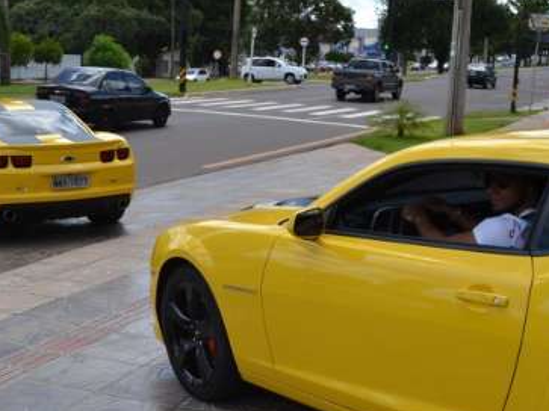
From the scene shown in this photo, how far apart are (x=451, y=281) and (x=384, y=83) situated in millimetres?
33903

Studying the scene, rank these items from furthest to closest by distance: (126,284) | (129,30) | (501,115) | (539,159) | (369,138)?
(129,30) → (501,115) → (369,138) → (126,284) → (539,159)

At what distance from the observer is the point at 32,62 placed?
191ft

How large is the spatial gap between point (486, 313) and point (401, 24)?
79.1 m

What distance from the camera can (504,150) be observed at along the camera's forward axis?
11.9ft

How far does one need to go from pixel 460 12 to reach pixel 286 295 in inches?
600

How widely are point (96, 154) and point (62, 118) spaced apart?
0.76 meters

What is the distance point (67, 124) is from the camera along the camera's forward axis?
998cm

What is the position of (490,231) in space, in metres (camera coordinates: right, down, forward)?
(0.81, 0.10, 3.60)

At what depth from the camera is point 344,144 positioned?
775 inches

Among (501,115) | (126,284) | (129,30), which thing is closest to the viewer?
(126,284)

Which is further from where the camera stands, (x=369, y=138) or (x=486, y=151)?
(x=369, y=138)

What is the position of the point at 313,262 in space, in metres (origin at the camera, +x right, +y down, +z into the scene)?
(0.17, 0.24, 4.05)

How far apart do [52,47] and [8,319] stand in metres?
50.5

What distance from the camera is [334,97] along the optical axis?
37.9 m

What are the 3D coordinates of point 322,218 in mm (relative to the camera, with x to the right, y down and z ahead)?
(208, 56, 4101)

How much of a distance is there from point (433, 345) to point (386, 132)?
1784 cm

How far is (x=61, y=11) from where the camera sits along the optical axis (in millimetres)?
73343

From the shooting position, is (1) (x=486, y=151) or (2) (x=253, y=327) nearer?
(1) (x=486, y=151)

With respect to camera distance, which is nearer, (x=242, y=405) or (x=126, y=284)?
(x=242, y=405)

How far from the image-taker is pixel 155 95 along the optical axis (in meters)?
22.9

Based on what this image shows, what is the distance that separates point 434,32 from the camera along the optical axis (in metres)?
80.5

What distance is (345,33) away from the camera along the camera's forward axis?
3092 inches
